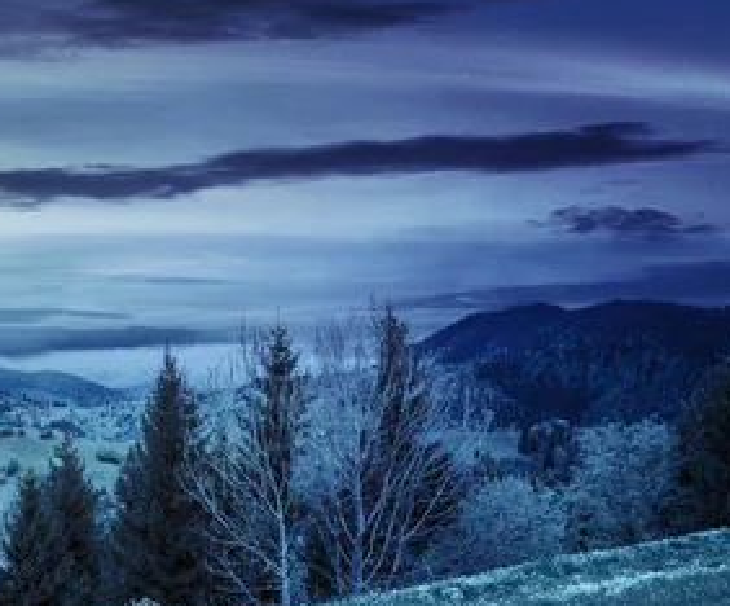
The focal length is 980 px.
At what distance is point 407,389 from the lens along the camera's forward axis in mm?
48515

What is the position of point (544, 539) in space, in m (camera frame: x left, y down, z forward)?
(-13.42, 17.97, 74.90)

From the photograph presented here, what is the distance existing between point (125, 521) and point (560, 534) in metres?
38.6

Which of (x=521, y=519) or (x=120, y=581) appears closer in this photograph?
(x=120, y=581)

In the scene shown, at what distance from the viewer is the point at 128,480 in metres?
58.0

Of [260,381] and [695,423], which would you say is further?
[695,423]

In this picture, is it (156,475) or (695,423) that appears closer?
(156,475)

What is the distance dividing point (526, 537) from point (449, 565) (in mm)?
12812

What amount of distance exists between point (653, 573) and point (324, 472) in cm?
1843

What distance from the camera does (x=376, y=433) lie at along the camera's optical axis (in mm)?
44362

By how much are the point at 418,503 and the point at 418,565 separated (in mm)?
4414

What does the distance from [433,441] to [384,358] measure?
499 cm

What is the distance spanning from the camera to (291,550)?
55289 mm

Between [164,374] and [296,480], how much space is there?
48.4ft

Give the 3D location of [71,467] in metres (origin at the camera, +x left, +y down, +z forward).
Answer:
(19.60, 10.97, 63.25)

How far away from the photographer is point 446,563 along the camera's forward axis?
58.8m

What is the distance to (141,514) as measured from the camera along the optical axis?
57.3 meters

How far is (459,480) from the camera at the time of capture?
184 ft

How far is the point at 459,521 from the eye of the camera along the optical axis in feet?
193

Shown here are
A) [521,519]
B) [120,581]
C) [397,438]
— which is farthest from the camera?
[521,519]

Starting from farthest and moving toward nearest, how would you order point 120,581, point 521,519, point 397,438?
1. point 521,519
2. point 120,581
3. point 397,438

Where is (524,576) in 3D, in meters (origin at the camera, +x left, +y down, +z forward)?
(-5.64, 9.79, 35.25)

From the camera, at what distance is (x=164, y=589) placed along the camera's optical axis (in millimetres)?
56136
